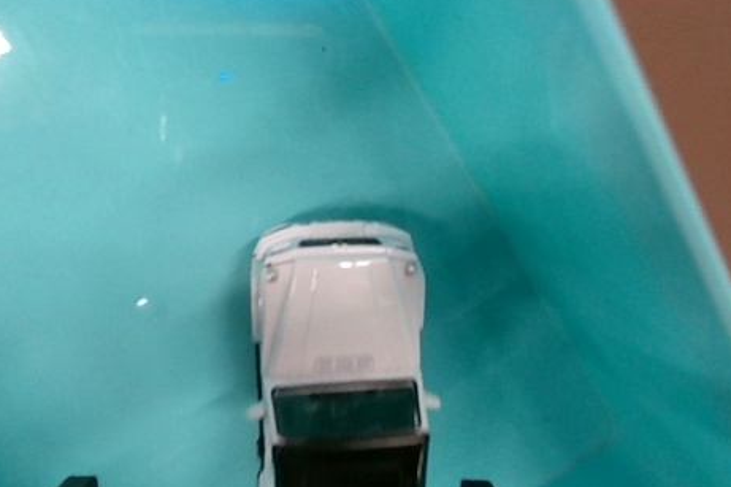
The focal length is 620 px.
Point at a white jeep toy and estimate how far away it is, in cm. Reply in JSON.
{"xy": [338, 284], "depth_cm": 17.4}
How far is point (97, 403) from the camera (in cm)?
21.0
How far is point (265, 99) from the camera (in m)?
0.186
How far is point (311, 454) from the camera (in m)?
0.161
